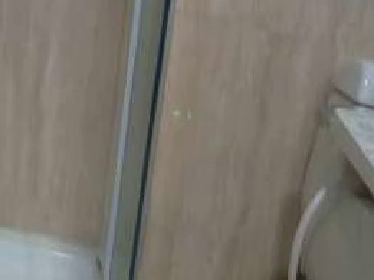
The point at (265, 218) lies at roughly 1146mm from the camera.
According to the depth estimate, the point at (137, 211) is 724mm from the camera.
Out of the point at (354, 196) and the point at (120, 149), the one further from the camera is the point at (354, 196).
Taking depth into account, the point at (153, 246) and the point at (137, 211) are 408mm apart.
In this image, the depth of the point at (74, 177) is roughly 1083mm.
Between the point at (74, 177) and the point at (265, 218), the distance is 462mm.
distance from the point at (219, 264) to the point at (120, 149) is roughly 544mm
